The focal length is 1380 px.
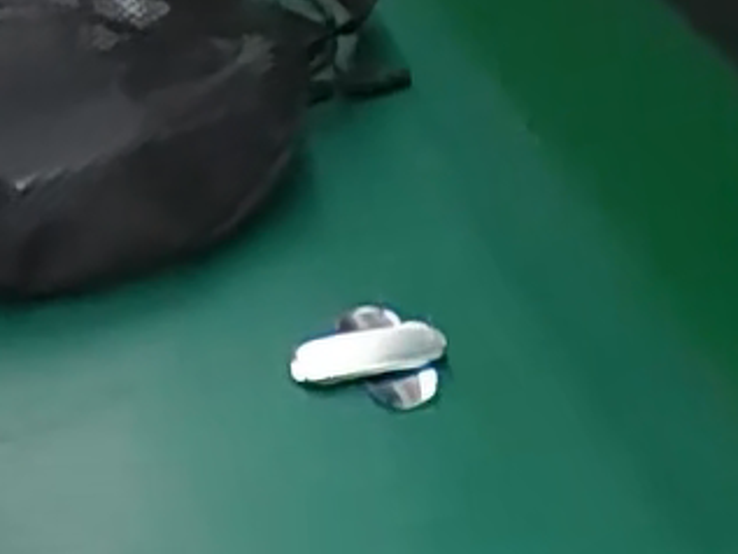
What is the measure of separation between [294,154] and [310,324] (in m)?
0.101

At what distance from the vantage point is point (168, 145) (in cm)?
58.0

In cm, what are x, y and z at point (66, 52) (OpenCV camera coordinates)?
(-13.3, -9.9, 59.6)

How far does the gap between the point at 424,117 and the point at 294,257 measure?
0.148 m

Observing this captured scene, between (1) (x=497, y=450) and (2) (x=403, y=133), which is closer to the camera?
(1) (x=497, y=450)

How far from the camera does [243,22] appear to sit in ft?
2.226

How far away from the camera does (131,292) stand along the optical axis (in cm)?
56.9

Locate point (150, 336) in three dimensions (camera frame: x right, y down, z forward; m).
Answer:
(-0.088, 0.024, 0.552)

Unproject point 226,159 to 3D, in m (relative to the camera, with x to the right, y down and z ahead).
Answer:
(-0.061, -0.051, 0.590)

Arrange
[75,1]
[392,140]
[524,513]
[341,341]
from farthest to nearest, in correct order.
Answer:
[392,140] → [75,1] → [341,341] → [524,513]

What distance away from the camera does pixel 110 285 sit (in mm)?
569

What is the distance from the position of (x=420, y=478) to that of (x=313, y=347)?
7.3cm

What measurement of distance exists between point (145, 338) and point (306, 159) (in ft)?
0.408

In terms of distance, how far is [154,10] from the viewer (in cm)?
64.7

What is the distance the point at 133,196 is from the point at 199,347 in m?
0.075

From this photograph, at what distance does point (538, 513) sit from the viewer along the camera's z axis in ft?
1.588

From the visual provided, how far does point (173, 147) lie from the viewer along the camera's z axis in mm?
581

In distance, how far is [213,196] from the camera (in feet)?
1.919

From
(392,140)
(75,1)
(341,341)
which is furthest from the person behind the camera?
(392,140)

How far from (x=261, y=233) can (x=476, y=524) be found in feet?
0.562

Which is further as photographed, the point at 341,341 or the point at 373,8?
the point at 373,8

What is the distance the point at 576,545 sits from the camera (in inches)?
18.65

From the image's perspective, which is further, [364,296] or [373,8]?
[373,8]
